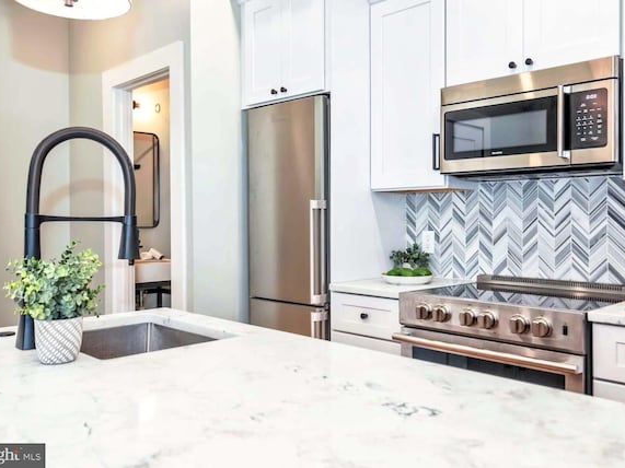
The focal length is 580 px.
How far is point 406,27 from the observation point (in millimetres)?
2897

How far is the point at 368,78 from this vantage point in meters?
3.07

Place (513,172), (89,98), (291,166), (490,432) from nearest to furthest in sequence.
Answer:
(490,432) < (513,172) < (291,166) < (89,98)

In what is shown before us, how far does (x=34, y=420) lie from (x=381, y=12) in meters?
2.66

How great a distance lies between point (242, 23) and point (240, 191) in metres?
0.99

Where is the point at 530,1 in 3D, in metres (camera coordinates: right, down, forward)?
(0.93, -0.99, 2.43)

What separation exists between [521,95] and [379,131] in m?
0.80

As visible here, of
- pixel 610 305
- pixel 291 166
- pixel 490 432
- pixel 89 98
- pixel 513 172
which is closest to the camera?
pixel 490 432

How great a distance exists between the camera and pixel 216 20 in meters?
3.23

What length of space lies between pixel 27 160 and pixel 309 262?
223cm

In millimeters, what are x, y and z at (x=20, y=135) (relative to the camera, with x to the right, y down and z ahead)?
(-1962, -665, 3886)

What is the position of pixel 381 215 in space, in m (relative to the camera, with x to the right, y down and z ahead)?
(0.39, -0.10, 3.23)

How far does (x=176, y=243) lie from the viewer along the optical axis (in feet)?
10.4

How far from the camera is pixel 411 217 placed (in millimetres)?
3364

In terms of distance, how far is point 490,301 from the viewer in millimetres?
2345

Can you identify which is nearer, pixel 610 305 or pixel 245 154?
pixel 610 305

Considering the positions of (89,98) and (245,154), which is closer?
(245,154)

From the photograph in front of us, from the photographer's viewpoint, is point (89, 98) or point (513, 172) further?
point (89, 98)

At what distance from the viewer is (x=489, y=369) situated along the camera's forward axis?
231 centimetres

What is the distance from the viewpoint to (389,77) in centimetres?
298

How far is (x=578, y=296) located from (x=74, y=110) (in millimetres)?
3476

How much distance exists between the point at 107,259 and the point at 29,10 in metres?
1.79

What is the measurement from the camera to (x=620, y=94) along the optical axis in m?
2.21
